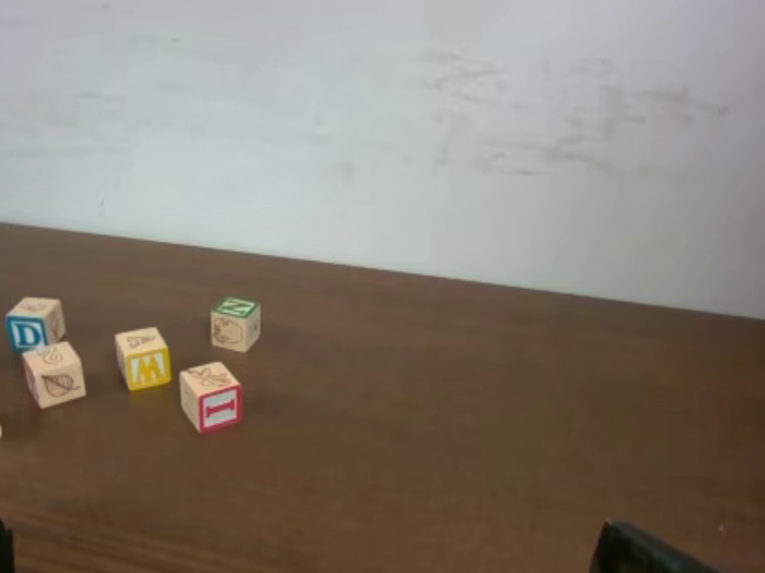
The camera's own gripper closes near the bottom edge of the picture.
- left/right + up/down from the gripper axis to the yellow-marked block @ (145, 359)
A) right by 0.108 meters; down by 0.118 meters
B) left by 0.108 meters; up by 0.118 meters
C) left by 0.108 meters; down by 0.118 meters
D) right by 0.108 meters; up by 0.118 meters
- C) left by 0.108 meters; down by 0.118 meters
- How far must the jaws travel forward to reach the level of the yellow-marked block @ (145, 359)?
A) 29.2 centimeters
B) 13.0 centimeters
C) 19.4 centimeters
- A) 29.2 centimeters
